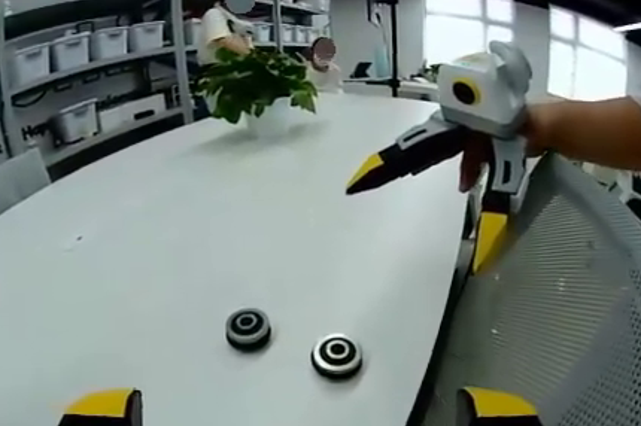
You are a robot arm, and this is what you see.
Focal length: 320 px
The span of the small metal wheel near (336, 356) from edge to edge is 4.1 centimetres.
